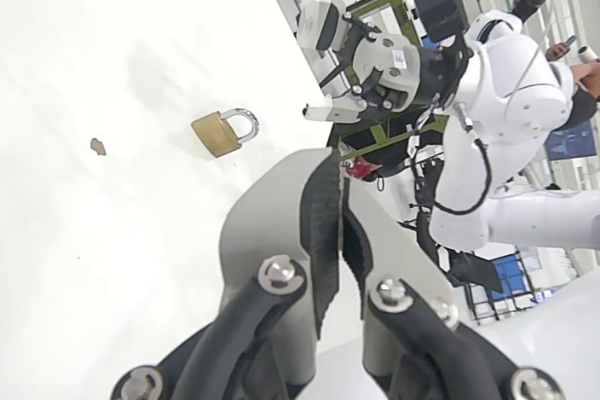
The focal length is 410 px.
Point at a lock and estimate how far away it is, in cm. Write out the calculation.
Pixel: (225, 133)
Edge pixels: (218, 110), (236, 149)
Apparent span = sqrt((236 - 218)^2 + (149 - 110)^2) = 43 px
Actual span ≈ 4.2 cm
Depth = focal length * actual span / apparent span = 410 * 4.2 / 43 = 40.0 cm
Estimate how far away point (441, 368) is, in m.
0.07
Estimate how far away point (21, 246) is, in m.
0.22
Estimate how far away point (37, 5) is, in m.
0.28
